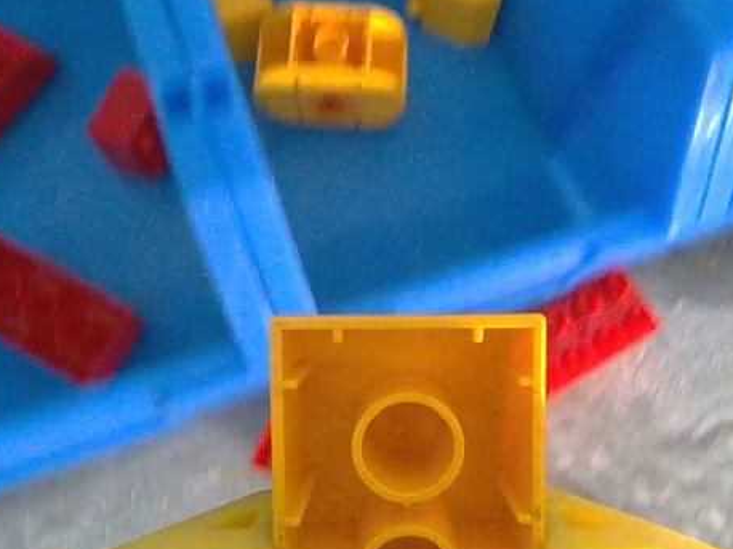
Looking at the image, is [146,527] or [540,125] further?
[540,125]

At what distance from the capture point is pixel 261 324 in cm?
18.5

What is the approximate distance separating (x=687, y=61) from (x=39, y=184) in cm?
25.4

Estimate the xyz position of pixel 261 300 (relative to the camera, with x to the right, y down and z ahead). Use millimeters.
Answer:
(-30, 7, 181)

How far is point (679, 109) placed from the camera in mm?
195

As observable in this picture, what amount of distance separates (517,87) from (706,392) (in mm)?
162

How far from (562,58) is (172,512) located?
0.24m

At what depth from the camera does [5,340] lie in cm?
23.1

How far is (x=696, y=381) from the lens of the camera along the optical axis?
261 mm

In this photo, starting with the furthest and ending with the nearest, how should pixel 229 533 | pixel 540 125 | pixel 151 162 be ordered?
pixel 540 125, pixel 151 162, pixel 229 533

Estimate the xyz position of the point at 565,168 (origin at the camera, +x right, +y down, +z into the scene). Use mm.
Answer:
(89, -47, 277)

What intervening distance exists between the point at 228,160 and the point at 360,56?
0.12 m

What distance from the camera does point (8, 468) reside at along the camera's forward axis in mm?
202

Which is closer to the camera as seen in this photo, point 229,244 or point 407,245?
point 229,244

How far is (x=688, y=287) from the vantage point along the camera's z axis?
0.899 feet

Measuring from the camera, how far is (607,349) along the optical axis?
0.803 feet

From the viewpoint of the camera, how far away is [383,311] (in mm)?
207
